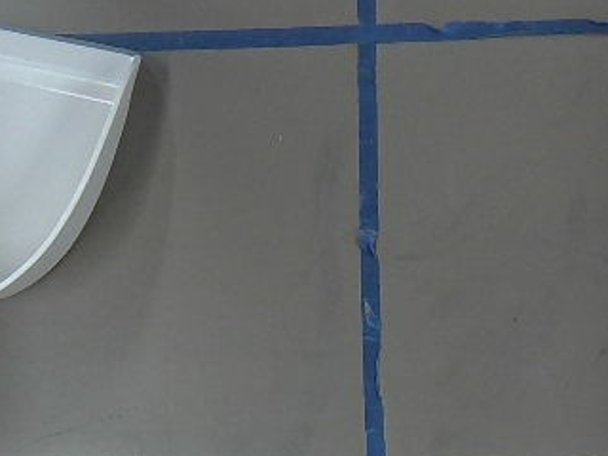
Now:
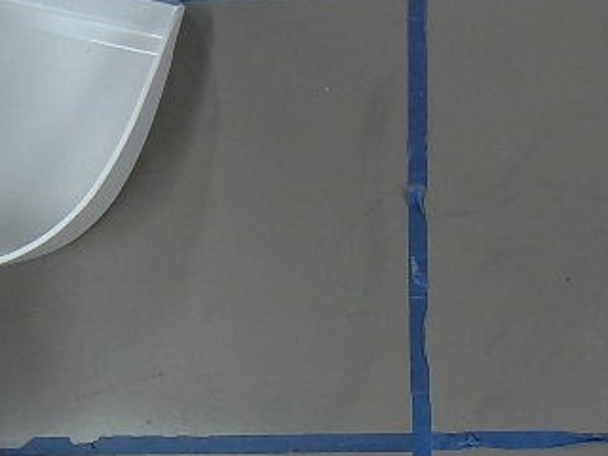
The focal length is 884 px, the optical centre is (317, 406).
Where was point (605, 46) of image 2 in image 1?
[546, 97]
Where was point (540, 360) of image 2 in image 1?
[490, 398]
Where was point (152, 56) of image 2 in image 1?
[110, 104]
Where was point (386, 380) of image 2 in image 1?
[341, 419]
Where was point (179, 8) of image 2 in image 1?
[135, 58]
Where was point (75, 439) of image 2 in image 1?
out of view
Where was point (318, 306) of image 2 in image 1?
[274, 348]
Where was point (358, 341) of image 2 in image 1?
[313, 381]
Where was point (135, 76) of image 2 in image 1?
[92, 125]
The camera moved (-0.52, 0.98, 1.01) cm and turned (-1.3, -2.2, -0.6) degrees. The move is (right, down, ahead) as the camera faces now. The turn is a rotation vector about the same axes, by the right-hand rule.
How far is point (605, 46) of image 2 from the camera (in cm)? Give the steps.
In image 1: (546, 97)
Lens distortion: small
Without the rotation = (546, 97) rotated by (1.3, 2.2, 0.6) degrees = (588, 73)
Disparity in y = 73 − 46 = 27 px
Pixels from centre = 73 − 406 = -333 px
Depth = (focal length × move down − pixels from centre × move ahead) / disparity = (884 × 0.98 − (-333) × 1.01) / 27 = (866.32 − (-336.33)) / 27 = 1202.65 / 27 = 44.5 cm
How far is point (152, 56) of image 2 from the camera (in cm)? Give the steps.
In image 1: (110, 104)
Lens distortion: small
Without the rotation = (110, 104) rotated by (1.3, 2.2, 0.6) degrees = (147, 82)
Disparity in y = 82 − 56 = 26 px
Pixels from centre = 82 − 406 = -324 px
Depth = (focal length × move down − pixels from centre × move ahead) / disparity = (884 × 0.98 − (-324) × 1.01) / 26 = (866.32 − (-327.24)) / 26 = 1193.56 / 26 = 45.9 cm
